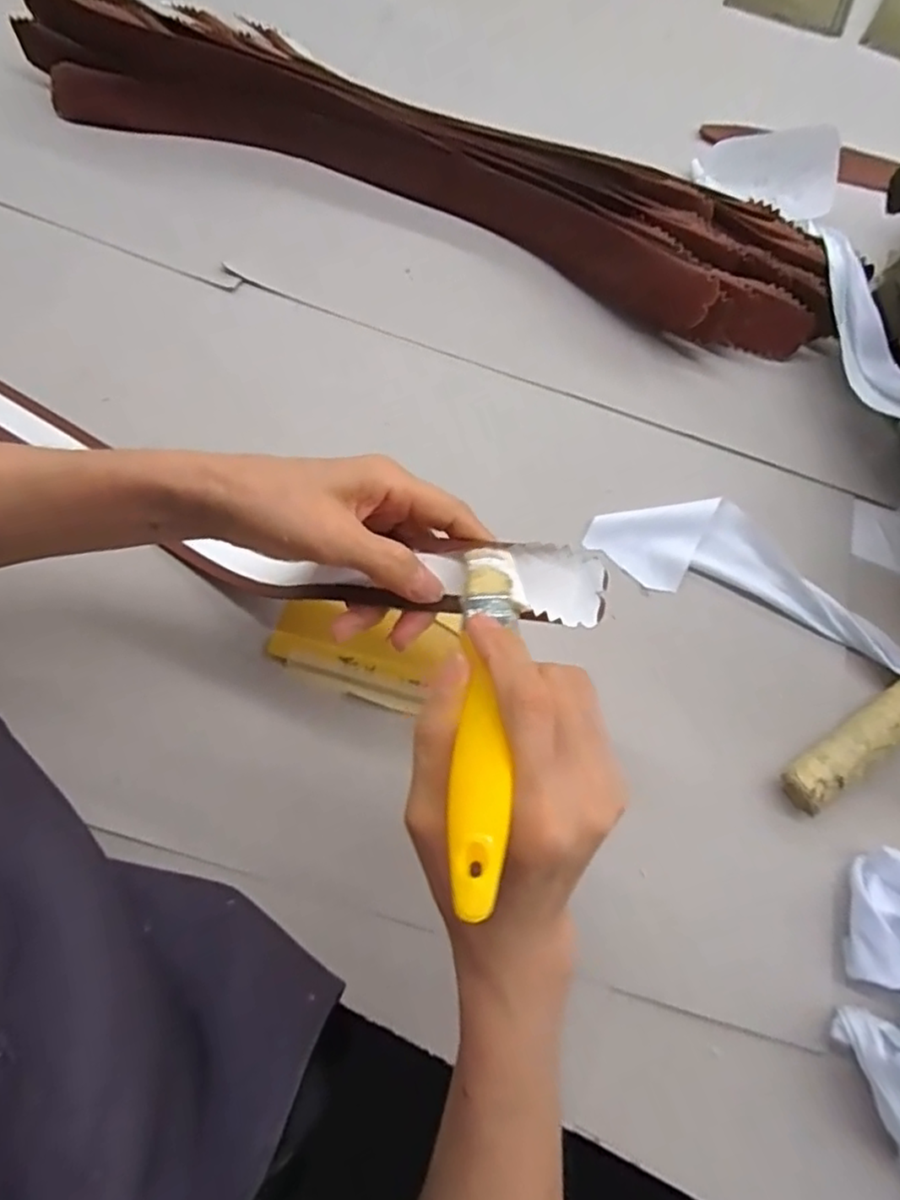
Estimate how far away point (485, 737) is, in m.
0.244
